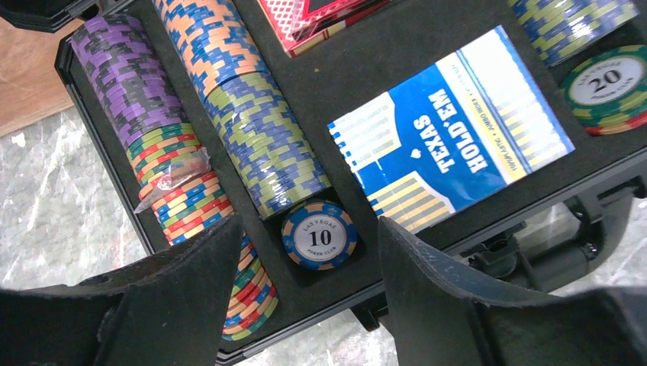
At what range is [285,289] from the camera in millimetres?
169

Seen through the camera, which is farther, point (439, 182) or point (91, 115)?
point (91, 115)

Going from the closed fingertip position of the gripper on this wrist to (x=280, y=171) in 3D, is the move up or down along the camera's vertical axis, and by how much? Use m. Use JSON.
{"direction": "up", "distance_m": 0.024}

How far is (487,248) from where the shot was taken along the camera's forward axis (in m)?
0.158

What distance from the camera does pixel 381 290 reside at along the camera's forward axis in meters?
0.163

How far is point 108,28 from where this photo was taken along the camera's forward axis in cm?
16.9

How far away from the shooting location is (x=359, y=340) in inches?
8.50

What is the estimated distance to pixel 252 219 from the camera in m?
0.170

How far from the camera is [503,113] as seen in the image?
14.7cm

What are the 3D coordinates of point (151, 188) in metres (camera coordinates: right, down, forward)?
(-0.083, 0.002, 0.159)

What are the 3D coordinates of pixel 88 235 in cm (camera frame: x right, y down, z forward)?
(-17.5, 3.8, 24.3)

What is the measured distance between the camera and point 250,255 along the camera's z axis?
0.550 feet

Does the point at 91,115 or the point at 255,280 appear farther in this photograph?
the point at 91,115

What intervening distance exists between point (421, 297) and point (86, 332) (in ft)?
0.235

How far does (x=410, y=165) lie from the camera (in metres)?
0.152

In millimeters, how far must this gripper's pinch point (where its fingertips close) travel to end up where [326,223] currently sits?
24

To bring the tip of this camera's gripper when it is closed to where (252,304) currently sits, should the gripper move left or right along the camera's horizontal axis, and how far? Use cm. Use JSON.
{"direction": "left", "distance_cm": 2.9}

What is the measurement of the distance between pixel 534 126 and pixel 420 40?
0.217 feet

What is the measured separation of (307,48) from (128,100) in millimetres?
95

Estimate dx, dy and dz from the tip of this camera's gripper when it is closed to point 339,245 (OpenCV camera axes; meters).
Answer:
(0.015, 0.015, 0.025)

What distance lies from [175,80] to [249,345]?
0.145 meters

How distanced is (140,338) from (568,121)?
0.183m

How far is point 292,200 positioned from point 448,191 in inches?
2.81

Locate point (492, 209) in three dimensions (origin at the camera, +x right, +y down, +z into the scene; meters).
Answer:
(0.080, 0.011, 0.154)
